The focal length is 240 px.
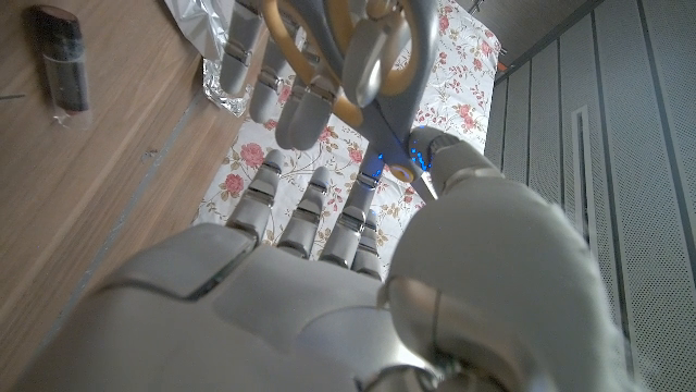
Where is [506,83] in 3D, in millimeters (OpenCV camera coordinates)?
(1293, -943, 2044)

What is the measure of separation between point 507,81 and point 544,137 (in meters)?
0.76

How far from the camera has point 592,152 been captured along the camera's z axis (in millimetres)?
1271

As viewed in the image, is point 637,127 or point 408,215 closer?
point 408,215

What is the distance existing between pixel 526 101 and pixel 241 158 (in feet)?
6.62

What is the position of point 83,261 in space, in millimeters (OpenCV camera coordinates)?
(-308, 61, 277)

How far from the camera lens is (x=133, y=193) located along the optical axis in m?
0.32

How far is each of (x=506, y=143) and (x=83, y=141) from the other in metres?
2.15

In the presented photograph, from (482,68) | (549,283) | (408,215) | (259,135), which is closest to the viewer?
(549,283)

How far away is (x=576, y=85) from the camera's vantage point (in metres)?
1.48

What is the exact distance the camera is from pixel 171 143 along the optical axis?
359 mm

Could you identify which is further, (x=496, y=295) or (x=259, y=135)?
(x=259, y=135)

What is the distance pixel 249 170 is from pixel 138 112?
15.16 inches

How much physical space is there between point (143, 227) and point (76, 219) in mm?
137

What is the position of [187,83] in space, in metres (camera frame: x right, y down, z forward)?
(-0.233, -0.158, 0.342)

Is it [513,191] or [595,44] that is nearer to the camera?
[513,191]

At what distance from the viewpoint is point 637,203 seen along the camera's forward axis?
1046 mm

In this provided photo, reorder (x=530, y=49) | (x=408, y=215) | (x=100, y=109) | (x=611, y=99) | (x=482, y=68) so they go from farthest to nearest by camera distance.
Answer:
(x=530, y=49)
(x=611, y=99)
(x=482, y=68)
(x=408, y=215)
(x=100, y=109)

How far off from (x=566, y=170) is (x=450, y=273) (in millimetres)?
1769

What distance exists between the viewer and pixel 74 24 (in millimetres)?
160

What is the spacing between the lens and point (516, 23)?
176.1 centimetres

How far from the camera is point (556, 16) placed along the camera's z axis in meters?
1.68

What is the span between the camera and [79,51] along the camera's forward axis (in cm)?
16.8
